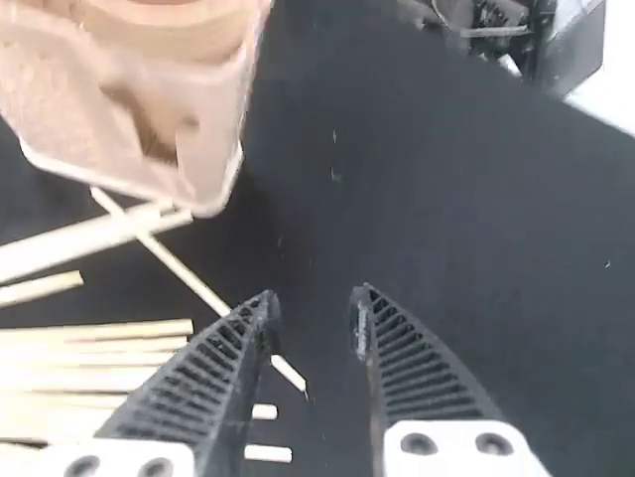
Determine whether the spot at pixel (160, 290) is positioned at a distance of less than 0.5 metres from the camera.
a) Yes
b) No
a) Yes
What's the distance from my viewpoint to the spot at pixel (384, 394)?
a) 0.090 metres
b) 0.191 metres
a) 0.090 metres
Camera distance of the spot at pixel (396, 341)?
a) 0.150 metres
b) 0.302 metres
c) 0.106 metres
d) 0.213 metres
c) 0.106 metres
What distance is the spot at pixel (334, 148) from the camera at?
a) 0.705 metres
b) 0.357 metres
b) 0.357 metres
How far off is the spot at pixel (108, 387) from whoever took this picture?
a) 0.066 metres
b) 0.134 metres
c) 0.272 metres
c) 0.272 metres
